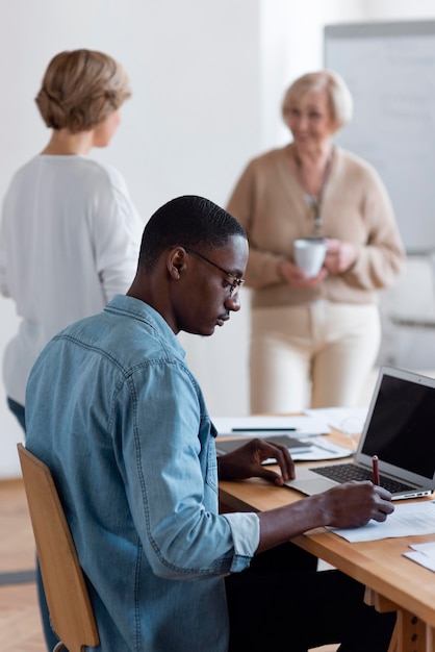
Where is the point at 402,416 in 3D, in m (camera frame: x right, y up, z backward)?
(0.37, -0.18, -2.07)

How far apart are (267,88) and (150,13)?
612mm

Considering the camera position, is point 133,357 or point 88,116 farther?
point 88,116

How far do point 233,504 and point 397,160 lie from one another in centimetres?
324

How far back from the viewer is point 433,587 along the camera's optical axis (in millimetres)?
1457

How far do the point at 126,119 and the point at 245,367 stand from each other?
48.1 inches

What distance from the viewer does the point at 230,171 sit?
4.54 meters

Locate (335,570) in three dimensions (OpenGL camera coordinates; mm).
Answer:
(211, -435, -1822)

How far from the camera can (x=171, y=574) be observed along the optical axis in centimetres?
145

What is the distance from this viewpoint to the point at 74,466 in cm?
152

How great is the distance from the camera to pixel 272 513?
1585mm

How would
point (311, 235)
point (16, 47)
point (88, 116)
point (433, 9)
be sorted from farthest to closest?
point (433, 9) > point (16, 47) > point (311, 235) > point (88, 116)

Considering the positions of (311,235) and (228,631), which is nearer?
(228,631)

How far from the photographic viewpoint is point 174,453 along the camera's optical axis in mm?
1423

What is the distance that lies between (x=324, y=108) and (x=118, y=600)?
2.23m

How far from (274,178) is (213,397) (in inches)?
58.3

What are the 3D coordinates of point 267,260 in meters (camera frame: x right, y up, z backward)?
(0.16, 0.21, -3.33)

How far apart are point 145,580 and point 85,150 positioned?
1382 millimetres

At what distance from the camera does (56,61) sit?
102 inches

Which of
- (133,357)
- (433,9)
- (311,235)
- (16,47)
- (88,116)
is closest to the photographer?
(133,357)

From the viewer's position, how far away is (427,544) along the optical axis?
1.64 metres

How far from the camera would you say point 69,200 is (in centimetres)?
250

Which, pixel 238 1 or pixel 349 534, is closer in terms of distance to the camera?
pixel 349 534
